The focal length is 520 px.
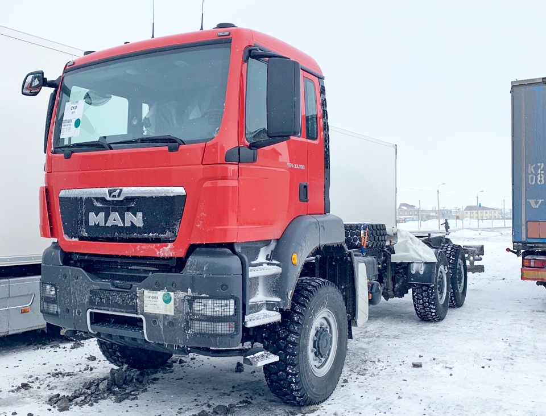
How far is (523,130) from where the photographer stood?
8.67 m

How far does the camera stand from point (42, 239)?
617 centimetres

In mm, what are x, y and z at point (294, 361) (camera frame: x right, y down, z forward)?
(170, 1221, 4152)

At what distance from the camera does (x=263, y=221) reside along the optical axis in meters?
4.01

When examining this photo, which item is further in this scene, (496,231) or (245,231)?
(496,231)

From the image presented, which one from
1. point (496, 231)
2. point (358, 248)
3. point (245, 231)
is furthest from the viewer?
point (496, 231)

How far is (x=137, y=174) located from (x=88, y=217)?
0.62m

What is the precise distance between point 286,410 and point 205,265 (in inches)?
62.5

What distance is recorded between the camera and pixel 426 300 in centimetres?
768

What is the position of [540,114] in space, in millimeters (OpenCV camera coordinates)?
(4352, -1530, 8516)

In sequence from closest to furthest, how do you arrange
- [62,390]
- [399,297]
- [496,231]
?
1. [62,390]
2. [399,297]
3. [496,231]

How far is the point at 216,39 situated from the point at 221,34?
53mm

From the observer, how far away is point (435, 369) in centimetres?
550

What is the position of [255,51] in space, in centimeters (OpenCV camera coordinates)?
(-14, -120, 400)

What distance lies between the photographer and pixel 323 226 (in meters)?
4.73

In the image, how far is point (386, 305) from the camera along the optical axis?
959cm

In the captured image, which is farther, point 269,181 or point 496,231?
point 496,231

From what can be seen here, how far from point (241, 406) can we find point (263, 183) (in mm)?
1956

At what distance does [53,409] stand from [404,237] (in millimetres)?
5493

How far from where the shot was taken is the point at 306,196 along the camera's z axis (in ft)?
15.4

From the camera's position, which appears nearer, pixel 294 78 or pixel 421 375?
pixel 294 78

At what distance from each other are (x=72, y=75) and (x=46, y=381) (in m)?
2.97

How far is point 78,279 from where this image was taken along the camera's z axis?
4.18 metres
